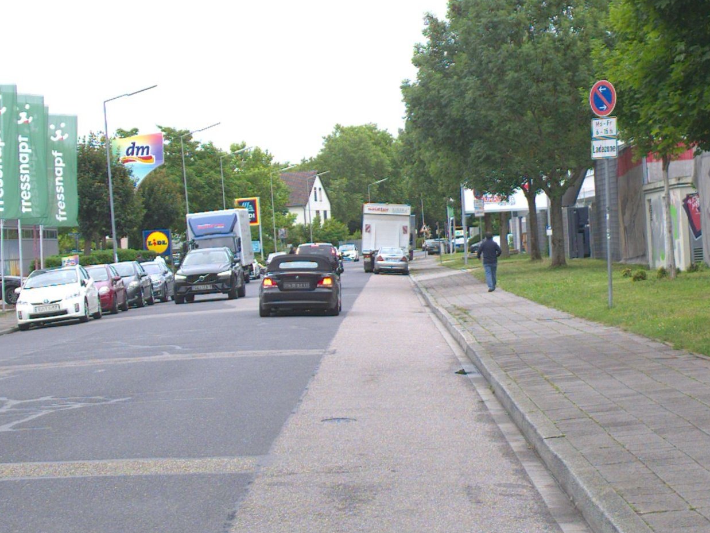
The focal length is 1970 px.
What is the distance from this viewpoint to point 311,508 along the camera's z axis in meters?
11.1

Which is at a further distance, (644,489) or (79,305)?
(79,305)

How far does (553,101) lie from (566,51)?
1634mm

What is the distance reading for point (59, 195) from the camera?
61815 mm

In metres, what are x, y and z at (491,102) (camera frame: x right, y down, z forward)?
(4.41, -5.25, 63.46)

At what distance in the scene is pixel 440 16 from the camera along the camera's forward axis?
66.8 metres

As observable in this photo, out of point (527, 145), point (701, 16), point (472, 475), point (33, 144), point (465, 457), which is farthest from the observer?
point (527, 145)

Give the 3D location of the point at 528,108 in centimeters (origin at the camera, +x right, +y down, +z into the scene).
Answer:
(559, -503, 6320)

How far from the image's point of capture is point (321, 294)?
137 feet

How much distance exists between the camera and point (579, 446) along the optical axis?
13.4 m

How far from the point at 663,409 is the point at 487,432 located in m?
1.47

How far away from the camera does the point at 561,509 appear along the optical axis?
11.3 m

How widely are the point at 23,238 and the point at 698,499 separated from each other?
5260 centimetres

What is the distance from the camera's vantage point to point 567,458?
13.1 m

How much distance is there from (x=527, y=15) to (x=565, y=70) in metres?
2.29

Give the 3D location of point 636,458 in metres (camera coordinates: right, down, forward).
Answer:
(1.76, 1.19, 12.29)

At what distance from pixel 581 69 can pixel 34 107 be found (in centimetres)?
1739

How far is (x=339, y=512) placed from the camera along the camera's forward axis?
11.1 m

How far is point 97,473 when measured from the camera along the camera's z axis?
13.1 m

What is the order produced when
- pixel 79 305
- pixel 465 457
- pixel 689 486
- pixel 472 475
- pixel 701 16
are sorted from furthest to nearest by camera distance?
1. pixel 79 305
2. pixel 701 16
3. pixel 465 457
4. pixel 472 475
5. pixel 689 486

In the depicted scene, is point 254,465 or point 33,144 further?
point 33,144

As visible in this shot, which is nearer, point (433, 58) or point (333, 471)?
point (333, 471)

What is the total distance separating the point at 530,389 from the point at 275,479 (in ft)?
20.1
